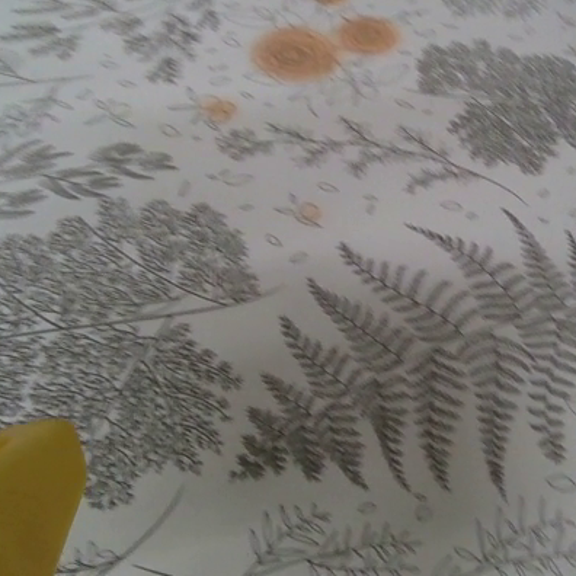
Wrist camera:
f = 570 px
1. Is the closest approach of the TCP's axis to the sheet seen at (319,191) within 5 cm?
yep
2. Project the fingertip-to-sheet vector onto the approach axis: how long is it?
around 14.7 cm
